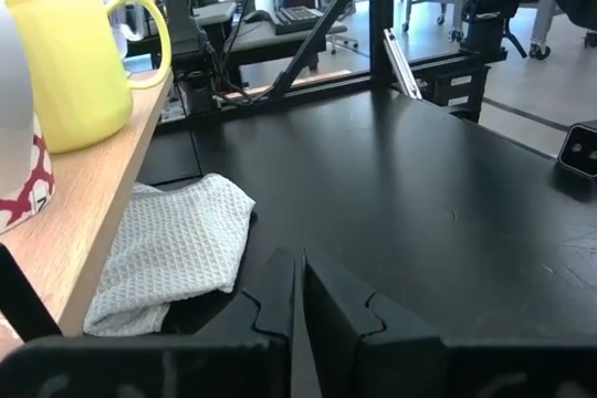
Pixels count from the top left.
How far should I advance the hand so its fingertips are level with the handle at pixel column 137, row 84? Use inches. 6.6 inches
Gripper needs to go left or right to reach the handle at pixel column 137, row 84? left
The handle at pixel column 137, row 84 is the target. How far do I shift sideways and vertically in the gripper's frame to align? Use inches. left 4.0 inches; up 1.9 inches
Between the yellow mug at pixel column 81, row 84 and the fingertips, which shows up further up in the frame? the yellow mug at pixel column 81, row 84
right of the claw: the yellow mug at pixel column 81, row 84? no
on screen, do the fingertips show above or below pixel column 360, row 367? above
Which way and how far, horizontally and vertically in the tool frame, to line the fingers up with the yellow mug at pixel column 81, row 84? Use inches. left 4.5 inches; up 1.9 inches
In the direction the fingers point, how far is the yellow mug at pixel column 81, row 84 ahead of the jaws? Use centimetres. 11.5 centimetres
